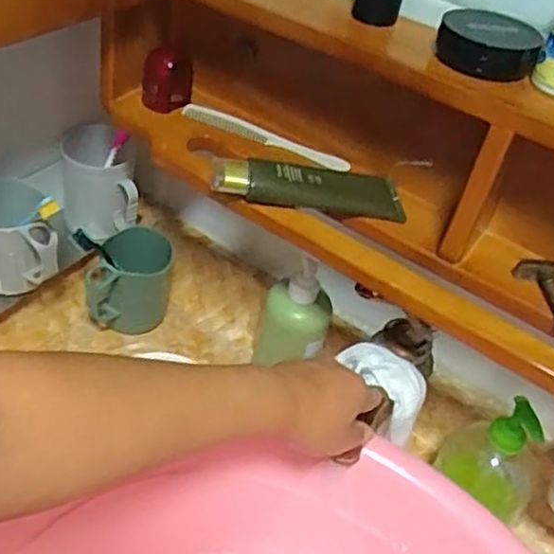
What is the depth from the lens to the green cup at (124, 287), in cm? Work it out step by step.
Opposite edges: (132, 226), (132, 335)
Actual size across the line of sight: about 13.2 cm
Size in pixels = 335 - 226 = 109 px
Focal length: about 670 px
Depth = focal length * actual size / size in pixels = 670 * 13.2 / 109 = 81.1 cm
